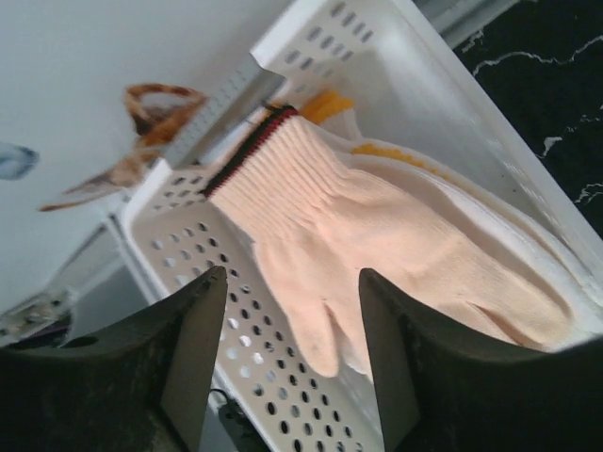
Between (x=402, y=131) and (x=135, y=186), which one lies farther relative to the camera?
(x=135, y=186)

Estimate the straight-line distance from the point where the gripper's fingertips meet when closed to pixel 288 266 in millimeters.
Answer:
102

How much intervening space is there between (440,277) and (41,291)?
0.46 meters

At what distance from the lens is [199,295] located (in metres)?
0.11

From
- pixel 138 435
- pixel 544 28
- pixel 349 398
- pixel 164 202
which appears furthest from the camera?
pixel 349 398

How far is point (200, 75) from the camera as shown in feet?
0.73

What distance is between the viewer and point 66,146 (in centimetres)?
20.9

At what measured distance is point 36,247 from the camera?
1.050ft

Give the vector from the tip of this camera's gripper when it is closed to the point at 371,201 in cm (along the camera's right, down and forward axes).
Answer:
(4.5, -3.4, 6.3)

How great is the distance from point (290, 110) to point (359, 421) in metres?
0.24

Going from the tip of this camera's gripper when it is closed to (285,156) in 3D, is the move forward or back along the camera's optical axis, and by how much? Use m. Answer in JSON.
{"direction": "forward", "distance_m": 0.060}

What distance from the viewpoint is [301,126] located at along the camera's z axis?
0.20 m

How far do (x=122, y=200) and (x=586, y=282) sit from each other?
34.8 centimetres

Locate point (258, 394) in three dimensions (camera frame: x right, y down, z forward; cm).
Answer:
(-2.4, 11.0, 24.7)

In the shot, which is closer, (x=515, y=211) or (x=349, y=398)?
(x=515, y=211)

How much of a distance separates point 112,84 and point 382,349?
17.5 centimetres

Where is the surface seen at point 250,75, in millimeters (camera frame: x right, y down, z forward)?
(-21, -74, 178)

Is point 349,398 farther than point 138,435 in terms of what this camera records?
Yes

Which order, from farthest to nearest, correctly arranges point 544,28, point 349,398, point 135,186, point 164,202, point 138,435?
point 135,186
point 349,398
point 164,202
point 544,28
point 138,435

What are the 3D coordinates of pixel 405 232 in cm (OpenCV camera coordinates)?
(6.4, 0.2, 21.3)

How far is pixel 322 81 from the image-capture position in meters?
0.22

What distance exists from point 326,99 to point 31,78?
15.5cm

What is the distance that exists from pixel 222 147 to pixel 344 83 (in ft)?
0.29

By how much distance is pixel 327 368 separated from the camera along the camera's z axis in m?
0.26

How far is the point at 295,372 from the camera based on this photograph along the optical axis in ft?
0.90

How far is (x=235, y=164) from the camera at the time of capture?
0.21 m

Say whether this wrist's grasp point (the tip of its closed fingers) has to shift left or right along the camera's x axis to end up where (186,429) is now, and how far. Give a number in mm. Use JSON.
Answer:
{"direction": "left", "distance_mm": 28}
